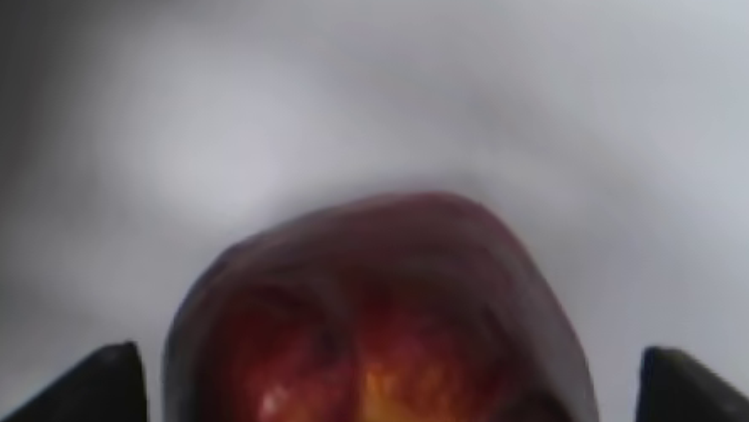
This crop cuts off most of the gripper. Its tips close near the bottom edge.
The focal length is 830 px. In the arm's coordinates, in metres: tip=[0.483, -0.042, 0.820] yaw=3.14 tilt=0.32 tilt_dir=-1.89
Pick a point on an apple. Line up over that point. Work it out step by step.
Apple: pixel (378, 399)
Spot straight below the gripper: (391, 411)
Gap right in the picture ≈ -0.004 m
Gap up in the picture ≈ 0.009 m
Picture right, in the arm's axes = (cos(yaw), sin(yaw)) = (cos(3.14), sin(3.14)) = (-1.000, 0.002)
Picture up, in the arm's axes = (-sin(yaw), cos(yaw)) = (-0.002, -1.000)
Move = gap right × picture right + gap up × picture up = -0.004 × (-1.000, 0.002) + 0.009 × (-0.002, -1.000) = (0.004, -0.009) m
Goal = tip + move = (0.483, -0.042) + (0.004, -0.009) = (0.487, -0.051) m
Length of the move = √(0.004² + (-0.009)²) = 0.010 m
Lined up to begin with (within 0.02 m)? 0.010 < 0.02, so yes
